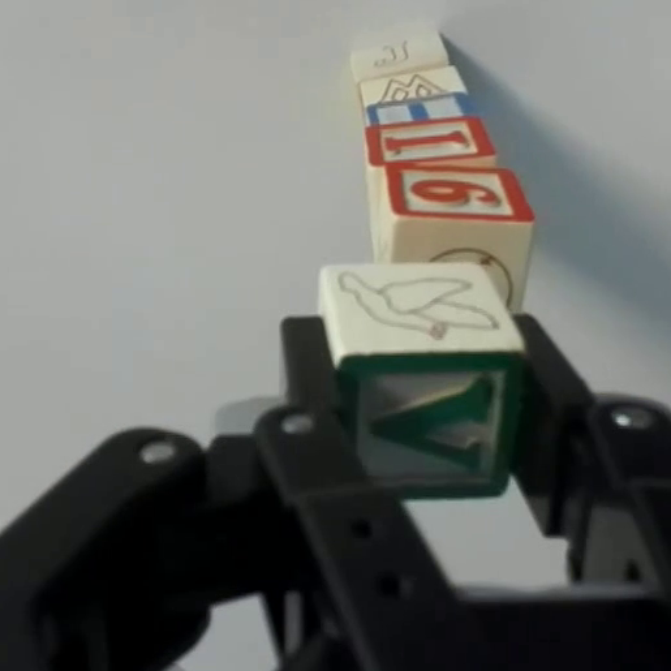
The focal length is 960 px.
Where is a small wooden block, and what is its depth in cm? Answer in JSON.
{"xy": [420, 85], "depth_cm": 29.0}
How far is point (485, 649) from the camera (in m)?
0.078
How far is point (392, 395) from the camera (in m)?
0.153
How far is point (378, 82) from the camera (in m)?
0.301
